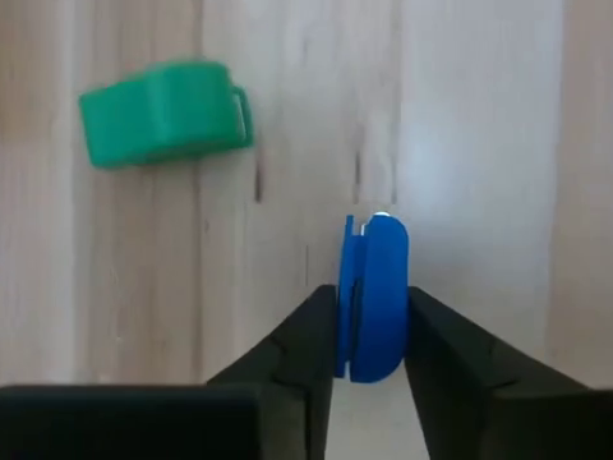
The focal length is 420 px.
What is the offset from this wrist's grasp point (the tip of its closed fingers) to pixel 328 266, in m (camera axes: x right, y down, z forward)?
(-0.011, -0.009, 0.007)

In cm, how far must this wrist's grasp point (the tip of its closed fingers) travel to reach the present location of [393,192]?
3.1

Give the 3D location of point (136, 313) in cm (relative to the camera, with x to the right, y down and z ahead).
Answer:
(-4.7, 2.3, 11.7)

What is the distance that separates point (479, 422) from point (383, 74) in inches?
3.48

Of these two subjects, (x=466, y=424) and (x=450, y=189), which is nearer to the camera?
(x=466, y=424)

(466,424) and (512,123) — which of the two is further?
(512,123)

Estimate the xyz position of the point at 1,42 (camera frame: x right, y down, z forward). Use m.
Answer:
(-0.081, -0.050, 0.116)

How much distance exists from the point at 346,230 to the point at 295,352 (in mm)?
41

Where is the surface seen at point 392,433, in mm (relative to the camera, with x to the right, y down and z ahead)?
(25, 58, 116)

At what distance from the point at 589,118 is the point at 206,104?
102 millimetres

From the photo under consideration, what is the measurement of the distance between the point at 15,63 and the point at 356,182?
97 mm

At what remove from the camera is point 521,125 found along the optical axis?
112 millimetres

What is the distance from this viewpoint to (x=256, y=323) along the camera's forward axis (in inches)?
4.58

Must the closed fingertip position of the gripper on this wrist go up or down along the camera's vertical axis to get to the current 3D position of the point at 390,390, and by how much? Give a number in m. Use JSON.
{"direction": "down", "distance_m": 0.026}

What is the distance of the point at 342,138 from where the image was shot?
0.374 ft

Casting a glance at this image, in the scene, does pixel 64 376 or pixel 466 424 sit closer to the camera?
pixel 466 424

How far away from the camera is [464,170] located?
113 mm

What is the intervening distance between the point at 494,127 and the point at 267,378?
92 millimetres

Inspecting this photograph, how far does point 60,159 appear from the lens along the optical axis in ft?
0.382

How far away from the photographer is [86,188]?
0.382 ft

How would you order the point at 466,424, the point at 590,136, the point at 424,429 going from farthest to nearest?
the point at 590,136
the point at 424,429
the point at 466,424

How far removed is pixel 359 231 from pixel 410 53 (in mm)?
51

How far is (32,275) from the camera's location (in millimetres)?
118

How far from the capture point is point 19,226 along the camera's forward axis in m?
0.117

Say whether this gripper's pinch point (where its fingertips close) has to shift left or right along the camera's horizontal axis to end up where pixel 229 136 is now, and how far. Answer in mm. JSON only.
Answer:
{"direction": "left", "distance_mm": 34}

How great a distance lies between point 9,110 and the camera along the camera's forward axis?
116mm

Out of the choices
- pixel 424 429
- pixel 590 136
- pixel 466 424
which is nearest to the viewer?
pixel 466 424
